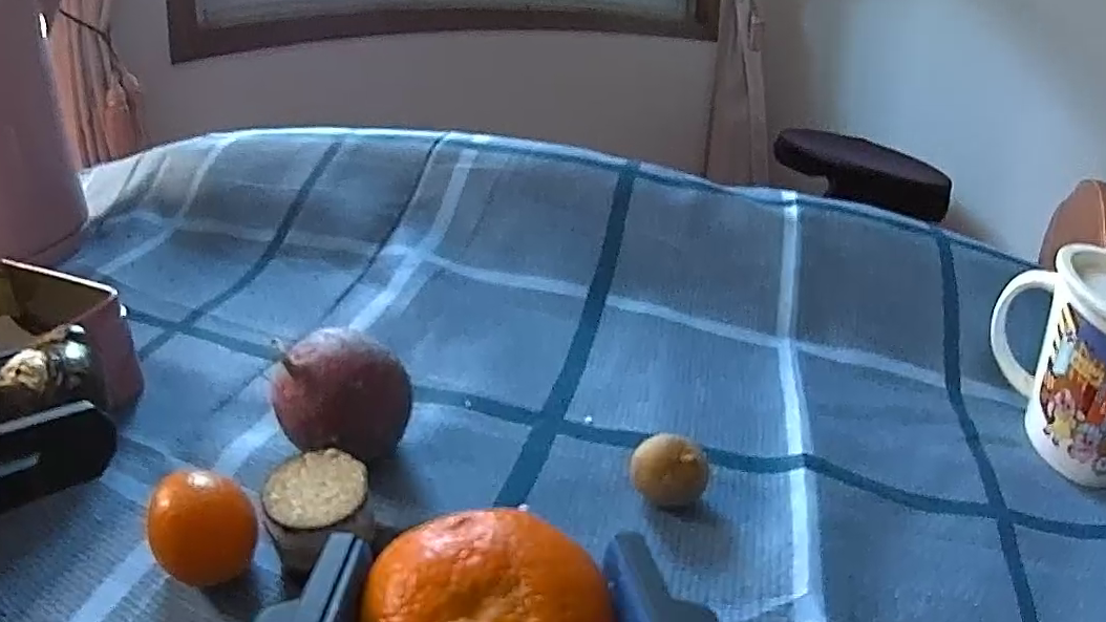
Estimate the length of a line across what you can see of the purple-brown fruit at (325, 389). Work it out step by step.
Actual size ≈ 5.1 cm
Edges: (270, 379), (411, 406)
Apparent size = √((411 - 270)² + (406 - 379)²) = 144 px
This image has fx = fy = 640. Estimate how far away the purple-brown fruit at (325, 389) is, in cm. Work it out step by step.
Distance from the camera = focal length × actual size / apparent size = 640 × 5.1 / 144 = 22.7 cm
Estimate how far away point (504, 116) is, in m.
1.590
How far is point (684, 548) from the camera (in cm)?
20.3
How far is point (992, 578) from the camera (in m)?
0.177
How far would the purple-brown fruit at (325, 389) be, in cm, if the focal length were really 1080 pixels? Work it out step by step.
Distance from the camera = focal length × actual size / apparent size = 1080 × 5.1 / 144 = 38.2 cm
